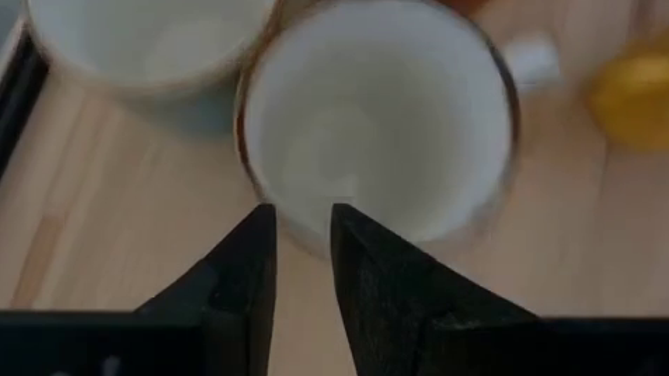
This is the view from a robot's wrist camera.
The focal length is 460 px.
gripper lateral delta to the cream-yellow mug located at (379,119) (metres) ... right by 0.026
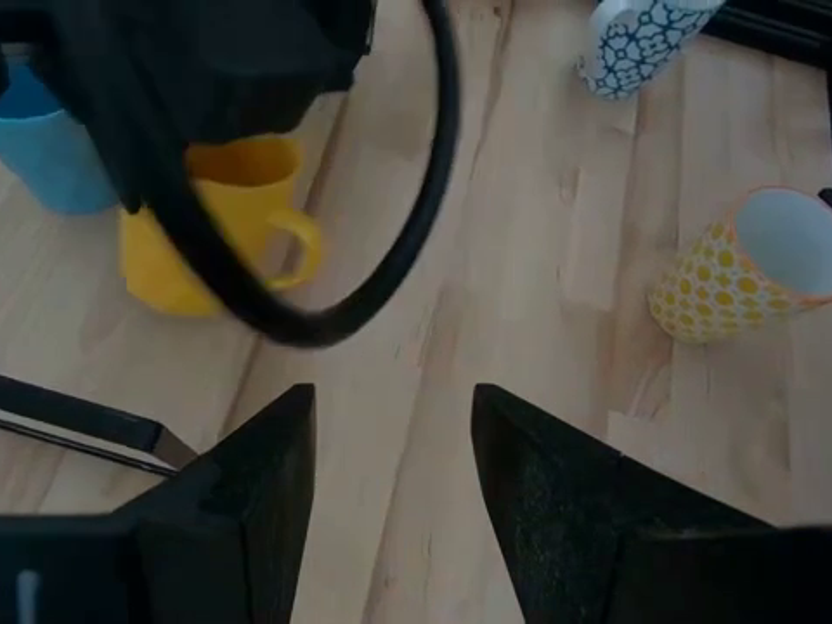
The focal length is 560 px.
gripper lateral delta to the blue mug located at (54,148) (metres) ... left by 0.173
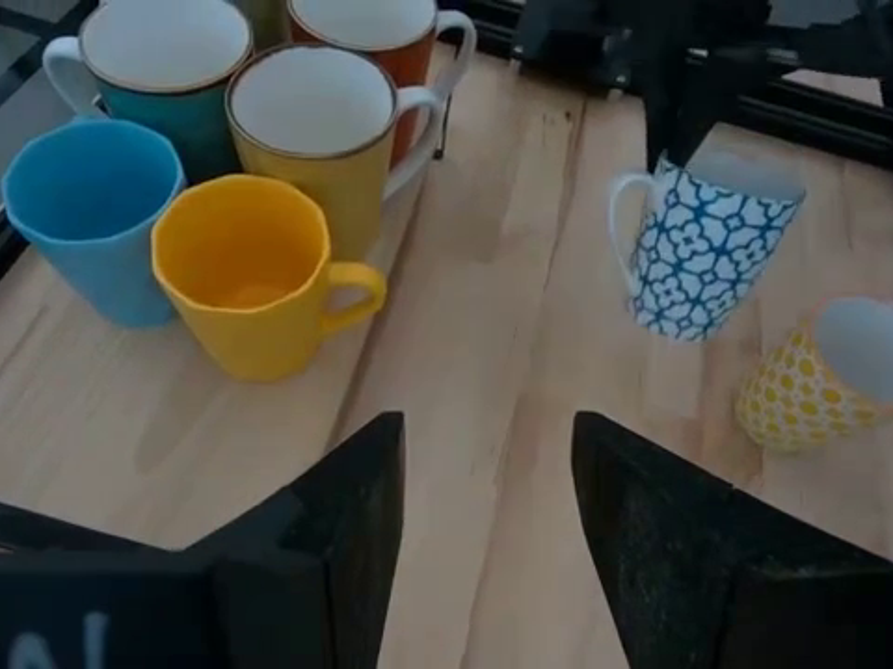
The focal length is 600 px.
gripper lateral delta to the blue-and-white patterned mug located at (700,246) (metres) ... right by 0.149
